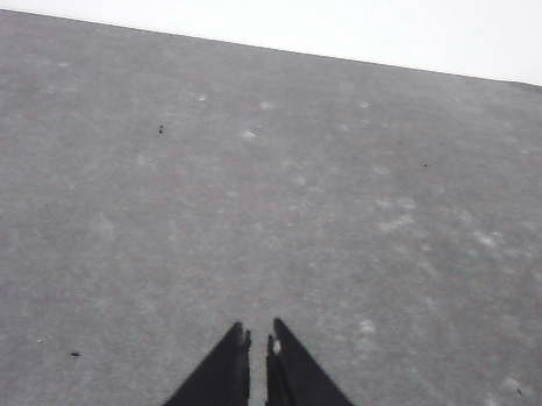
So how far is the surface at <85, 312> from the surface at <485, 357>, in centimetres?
~21.6 centimetres
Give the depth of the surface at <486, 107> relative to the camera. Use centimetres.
~64.8 centimetres
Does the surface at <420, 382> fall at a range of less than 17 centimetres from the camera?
No
